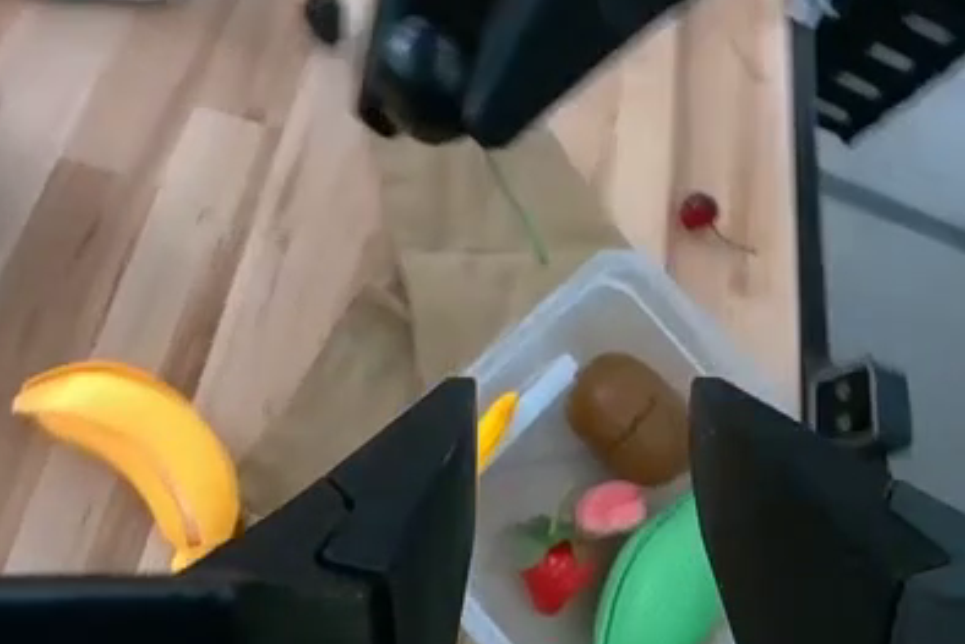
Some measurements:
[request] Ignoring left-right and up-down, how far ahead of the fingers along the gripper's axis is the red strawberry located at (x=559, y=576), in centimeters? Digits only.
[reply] 17.6
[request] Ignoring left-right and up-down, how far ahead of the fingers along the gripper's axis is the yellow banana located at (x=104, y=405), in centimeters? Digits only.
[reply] 16.5
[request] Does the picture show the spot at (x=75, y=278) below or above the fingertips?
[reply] above
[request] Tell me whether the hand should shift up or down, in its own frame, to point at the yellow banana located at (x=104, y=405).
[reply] down
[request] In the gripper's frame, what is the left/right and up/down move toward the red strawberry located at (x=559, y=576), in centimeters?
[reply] 0.4 to the right, then 17.6 down
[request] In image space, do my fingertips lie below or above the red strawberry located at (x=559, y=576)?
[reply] above
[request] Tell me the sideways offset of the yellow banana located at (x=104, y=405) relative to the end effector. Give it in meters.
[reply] 0.168 to the left
